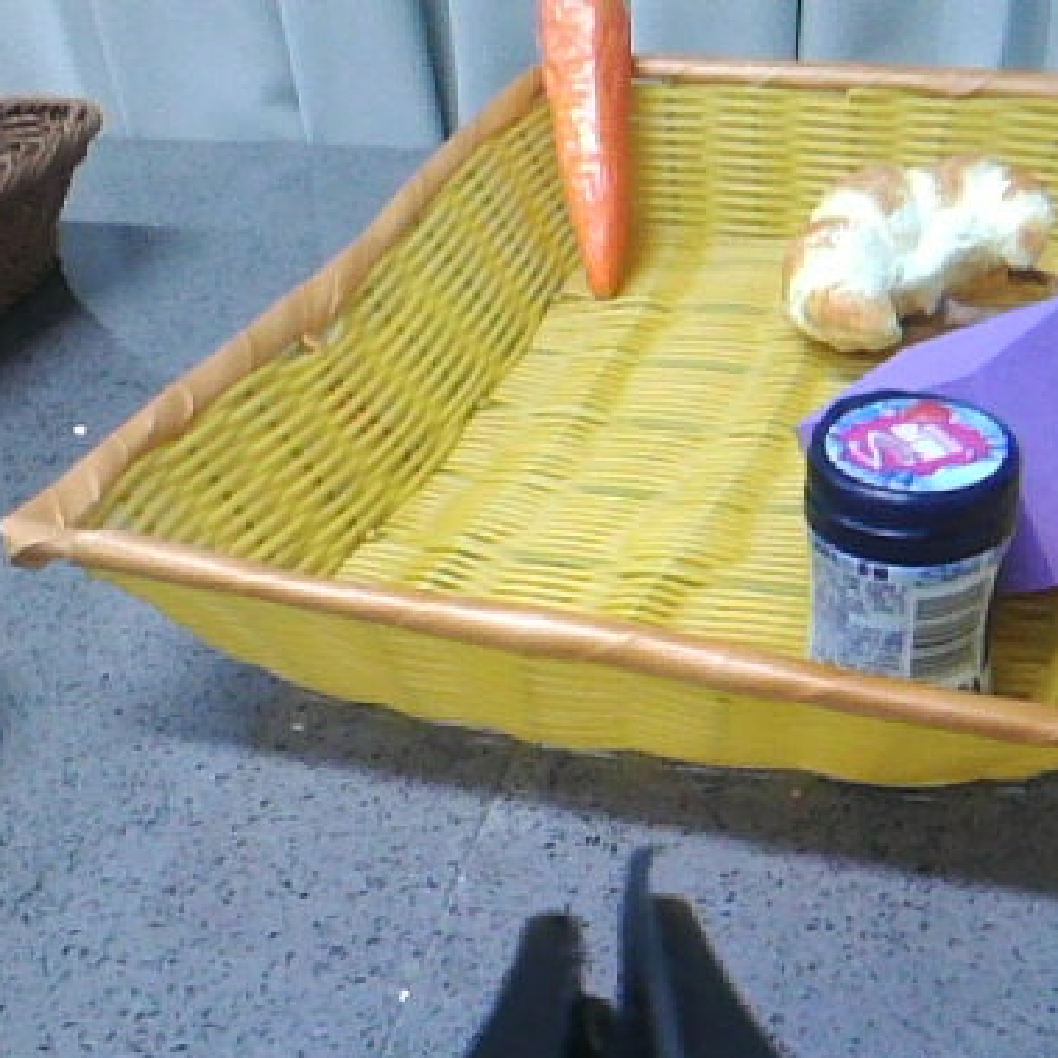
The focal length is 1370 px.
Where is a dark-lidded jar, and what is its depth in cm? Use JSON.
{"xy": [908, 548], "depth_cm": 30.4}
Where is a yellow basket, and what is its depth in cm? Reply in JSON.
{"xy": [621, 626], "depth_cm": 29.8}
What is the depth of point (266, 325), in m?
0.441
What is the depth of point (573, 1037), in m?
0.091
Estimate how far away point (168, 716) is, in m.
0.387
